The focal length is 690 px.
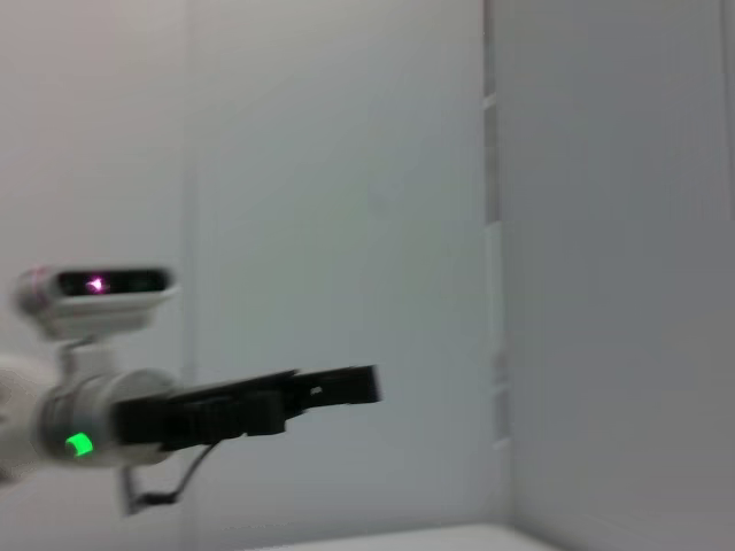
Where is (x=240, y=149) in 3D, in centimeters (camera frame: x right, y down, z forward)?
(-16.9, -16.0, 87.3)

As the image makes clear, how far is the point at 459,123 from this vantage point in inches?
39.04

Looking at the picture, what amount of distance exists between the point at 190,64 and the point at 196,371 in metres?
0.374

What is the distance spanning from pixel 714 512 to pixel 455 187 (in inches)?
20.86

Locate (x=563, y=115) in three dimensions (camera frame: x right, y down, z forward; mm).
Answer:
(226, -195, 840)

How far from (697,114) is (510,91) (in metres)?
0.353

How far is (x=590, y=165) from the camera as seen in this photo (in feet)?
2.589

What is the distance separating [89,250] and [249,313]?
0.197 metres

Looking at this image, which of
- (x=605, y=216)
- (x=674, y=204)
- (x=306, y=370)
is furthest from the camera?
(x=306, y=370)

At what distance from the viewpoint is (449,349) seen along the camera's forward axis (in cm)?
96.0

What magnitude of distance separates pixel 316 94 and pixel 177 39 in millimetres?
182

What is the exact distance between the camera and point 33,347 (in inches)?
30.29

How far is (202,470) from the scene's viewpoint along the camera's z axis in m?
0.832

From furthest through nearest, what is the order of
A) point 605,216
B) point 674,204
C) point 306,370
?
1. point 306,370
2. point 605,216
3. point 674,204

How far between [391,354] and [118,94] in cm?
46.4

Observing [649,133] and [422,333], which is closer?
[649,133]

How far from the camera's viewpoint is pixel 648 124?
70.2 cm

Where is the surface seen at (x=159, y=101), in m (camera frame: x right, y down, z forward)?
(-0.259, -0.211, 0.839)

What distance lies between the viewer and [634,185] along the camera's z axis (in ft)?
2.359

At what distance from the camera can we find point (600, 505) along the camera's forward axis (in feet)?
2.488

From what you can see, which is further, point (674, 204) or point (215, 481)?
point (215, 481)

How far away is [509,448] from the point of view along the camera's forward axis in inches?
37.58

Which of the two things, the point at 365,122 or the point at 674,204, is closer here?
the point at 674,204
